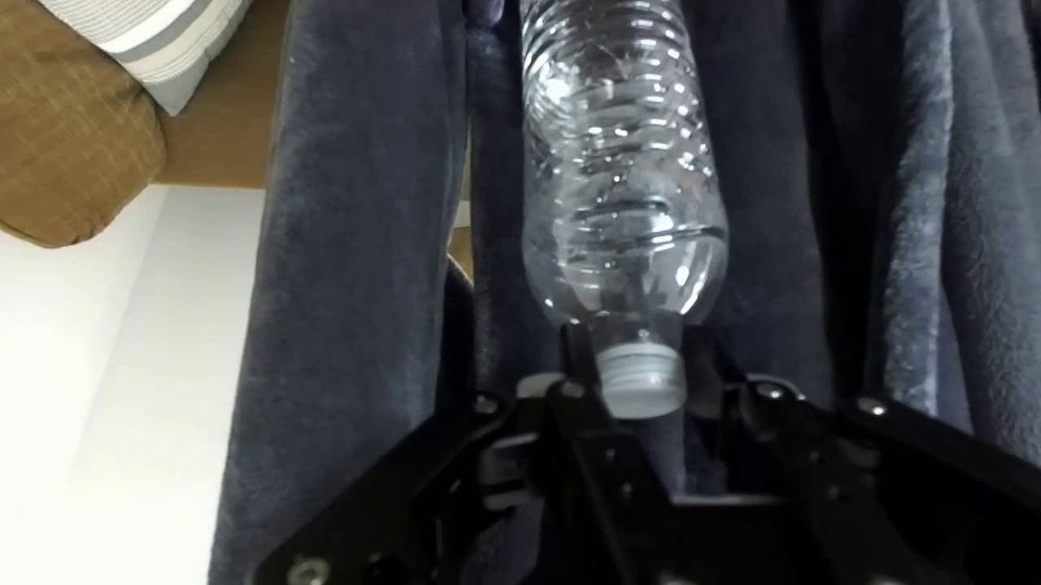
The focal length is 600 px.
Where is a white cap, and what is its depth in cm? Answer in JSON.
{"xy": [641, 366], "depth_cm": 15.4}
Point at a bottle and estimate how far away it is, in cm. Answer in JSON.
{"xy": [623, 205], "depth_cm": 16.7}
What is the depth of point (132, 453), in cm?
135.8
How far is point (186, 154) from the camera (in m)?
1.055
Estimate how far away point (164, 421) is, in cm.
136.5
